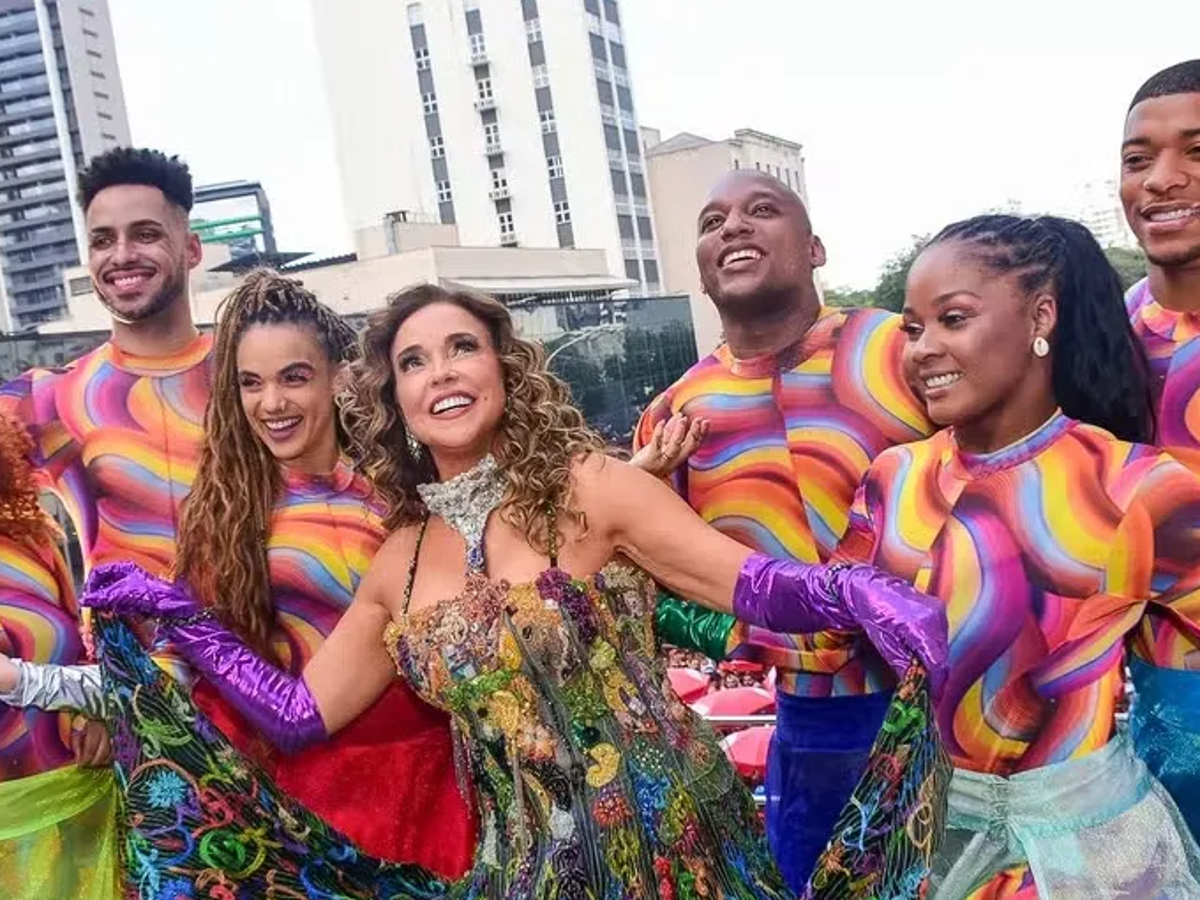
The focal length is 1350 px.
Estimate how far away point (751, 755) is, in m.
5.590
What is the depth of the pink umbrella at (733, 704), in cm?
631.6
